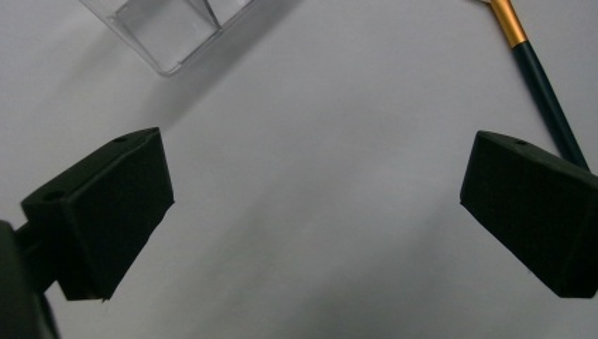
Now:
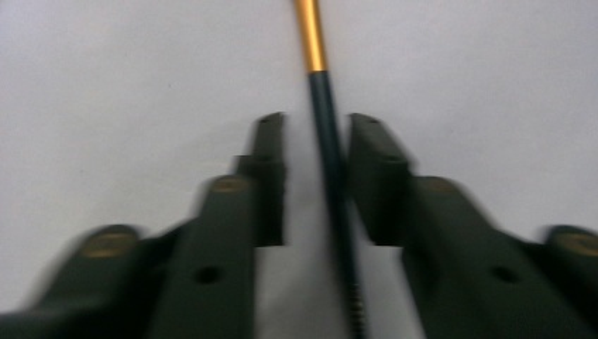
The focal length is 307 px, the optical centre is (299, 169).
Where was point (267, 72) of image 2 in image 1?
[460, 44]
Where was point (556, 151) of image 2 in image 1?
out of view
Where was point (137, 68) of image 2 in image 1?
[376, 40]
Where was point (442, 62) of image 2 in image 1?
[583, 38]
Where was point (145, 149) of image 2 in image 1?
[380, 87]
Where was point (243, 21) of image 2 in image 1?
[443, 15]
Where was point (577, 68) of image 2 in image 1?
out of view
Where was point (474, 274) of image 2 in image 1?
on the gripper
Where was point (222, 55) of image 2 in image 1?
[430, 34]
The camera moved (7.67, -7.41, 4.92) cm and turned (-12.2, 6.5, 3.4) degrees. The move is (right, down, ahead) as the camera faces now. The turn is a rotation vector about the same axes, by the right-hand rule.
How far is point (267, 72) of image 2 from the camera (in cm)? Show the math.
Match in image 1: (460, 44)
Lens distortion: small
Corrected for the turn = (460, 44) rotated by (12.2, -6.5, -3.4) degrees = (424, -41)
Parallax in x = 424 - 267 = 157 px
Pixels from centre = 424 - 299 = 125 px
Depth = (focal length · move right - pixels from centre · move ahead) / parallax = (307 · 7.67 - 125 · 4.92) / 157 = (2354.69 - 615) / 157 = 1739.69 / 157 = 11.1 cm
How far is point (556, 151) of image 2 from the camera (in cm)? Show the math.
Match in image 1: out of view, so can't triangulate
Estimated depth ≈ 11.2 cm
